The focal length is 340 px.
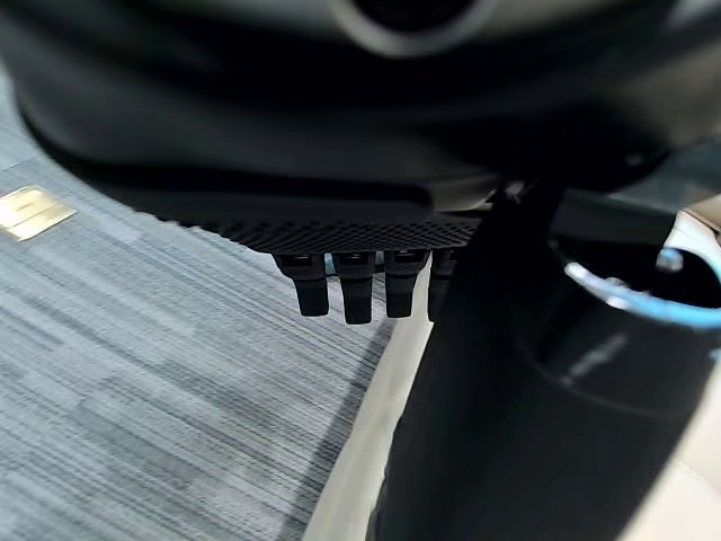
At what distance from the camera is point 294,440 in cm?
66.9

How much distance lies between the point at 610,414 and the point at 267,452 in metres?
0.711

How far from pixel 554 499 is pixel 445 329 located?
35mm

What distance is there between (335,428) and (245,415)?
18.0 cm

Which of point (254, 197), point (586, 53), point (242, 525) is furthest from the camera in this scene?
point (242, 525)

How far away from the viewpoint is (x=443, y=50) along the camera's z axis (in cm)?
4.0

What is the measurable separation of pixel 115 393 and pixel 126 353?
81 millimetres

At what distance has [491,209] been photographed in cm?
6.2

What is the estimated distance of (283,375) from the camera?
73.4cm

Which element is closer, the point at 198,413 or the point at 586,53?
the point at 586,53

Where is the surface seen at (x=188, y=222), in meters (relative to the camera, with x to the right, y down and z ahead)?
(-0.040, -0.013, 0.072)

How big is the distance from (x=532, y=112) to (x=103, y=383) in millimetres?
826

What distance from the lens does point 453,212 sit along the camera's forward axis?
0.214 ft

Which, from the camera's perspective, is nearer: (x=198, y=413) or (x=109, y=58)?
(x=109, y=58)

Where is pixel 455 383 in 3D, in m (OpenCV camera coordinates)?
(0.015, 0.019, 0.065)

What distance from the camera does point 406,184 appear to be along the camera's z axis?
0.189ft

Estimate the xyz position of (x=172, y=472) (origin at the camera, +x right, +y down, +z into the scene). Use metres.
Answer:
(-0.354, 0.328, 0.593)

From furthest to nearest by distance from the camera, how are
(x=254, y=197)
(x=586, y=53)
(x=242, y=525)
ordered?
(x=242, y=525) > (x=254, y=197) > (x=586, y=53)

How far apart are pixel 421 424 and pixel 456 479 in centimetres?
1.2

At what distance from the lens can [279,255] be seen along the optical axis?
11.2cm

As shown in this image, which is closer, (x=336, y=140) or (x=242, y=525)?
(x=336, y=140)

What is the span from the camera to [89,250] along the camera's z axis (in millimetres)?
777

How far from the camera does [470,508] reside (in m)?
0.068
